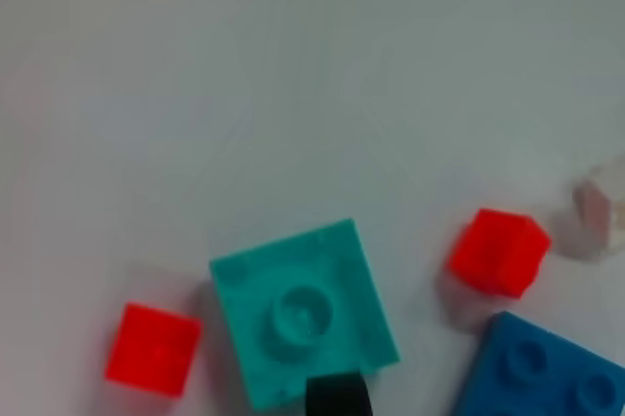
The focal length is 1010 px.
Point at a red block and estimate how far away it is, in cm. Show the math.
Position in the image: (155, 345)
Edge pixels: (116, 339), (191, 360)
Size in pixels = sqrt((191 - 116)**2 + (360 - 339)**2) = 78 px
Physical size ~ 1.5 cm
Distance = focal length * physical size / size in pixels = 1010 * 1.5 / 78 = 19.4 cm
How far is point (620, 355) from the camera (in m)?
0.22
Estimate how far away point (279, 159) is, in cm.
22.1
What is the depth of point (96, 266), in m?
0.21
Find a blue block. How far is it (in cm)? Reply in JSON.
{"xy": [537, 408], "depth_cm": 20.8}
